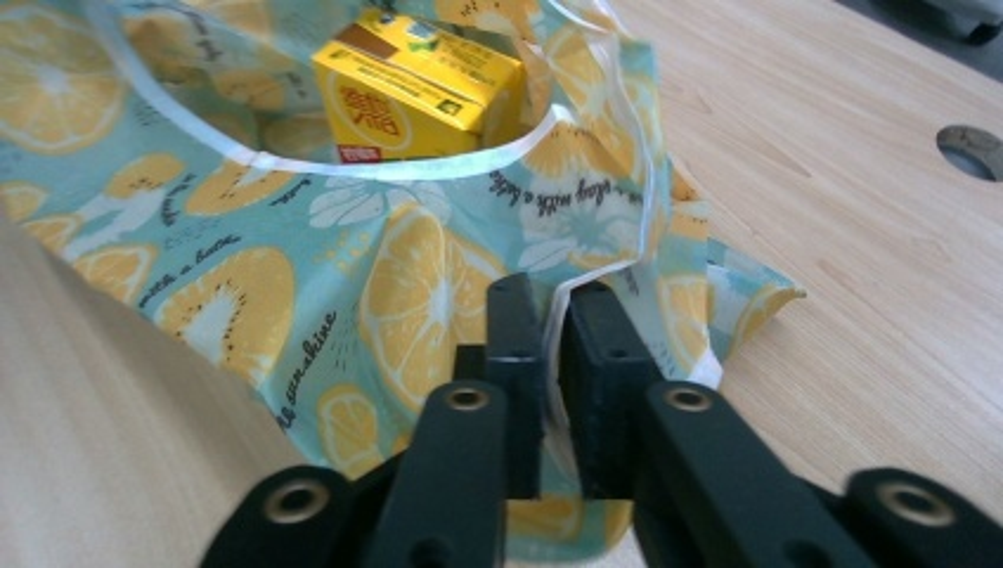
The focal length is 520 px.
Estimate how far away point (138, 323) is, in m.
0.23
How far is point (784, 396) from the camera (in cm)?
23.3
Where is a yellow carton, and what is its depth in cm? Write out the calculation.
Pixel: (408, 88)
Edge pixels: (319, 89), (527, 75)
Size in pixels = √((527 − 319)² + (89 − 75)²) = 208 px
Physical size ≈ 7.3 cm
Depth = focal length × physical size ÷ size in pixels = 520 × 7.3 ÷ 208 = 18.2 cm
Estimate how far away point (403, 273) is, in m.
0.12
